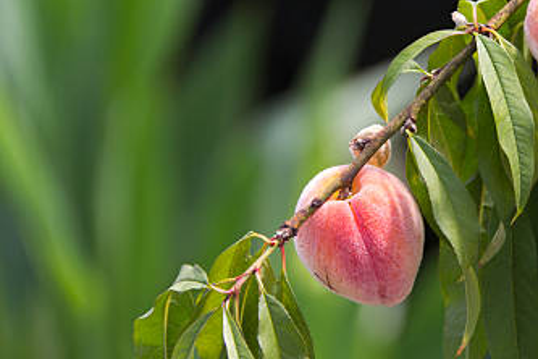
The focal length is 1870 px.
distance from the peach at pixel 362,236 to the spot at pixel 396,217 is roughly 0.013 m
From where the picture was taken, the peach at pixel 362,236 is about 0.611 m away.
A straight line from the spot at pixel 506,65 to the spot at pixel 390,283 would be 0.082 m long.
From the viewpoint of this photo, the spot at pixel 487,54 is 0.610 m away.
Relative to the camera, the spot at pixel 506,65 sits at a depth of 0.610 m.
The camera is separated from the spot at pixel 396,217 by 0.615 m.
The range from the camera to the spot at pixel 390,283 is 0.620 m.
